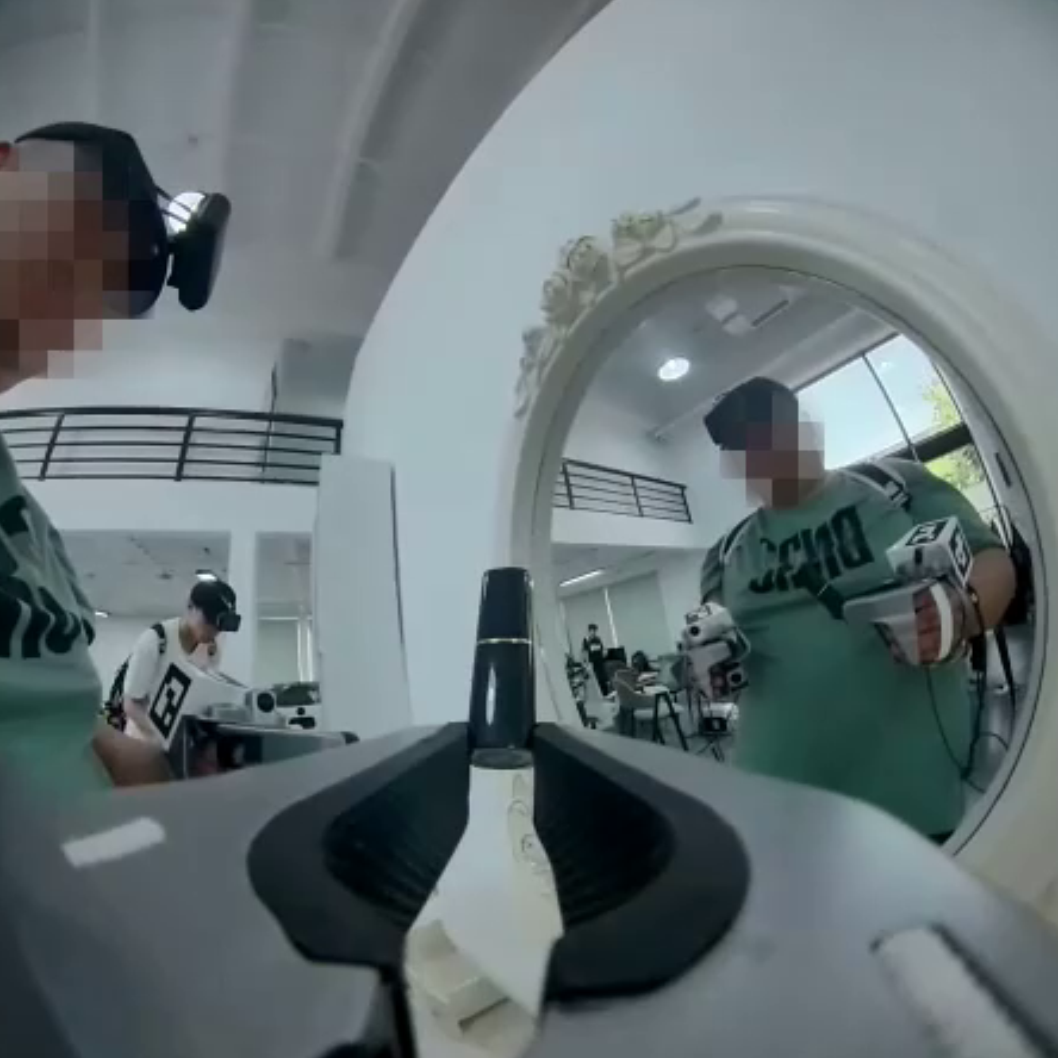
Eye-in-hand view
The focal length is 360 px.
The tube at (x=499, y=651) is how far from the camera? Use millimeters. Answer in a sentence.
The camera sees the tube at (x=499, y=651) at a depth of 119 millimeters.

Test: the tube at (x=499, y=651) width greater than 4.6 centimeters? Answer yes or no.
No.

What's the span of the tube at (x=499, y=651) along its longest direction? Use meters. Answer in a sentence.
At full length, the tube at (x=499, y=651) measures close to 0.066 meters.

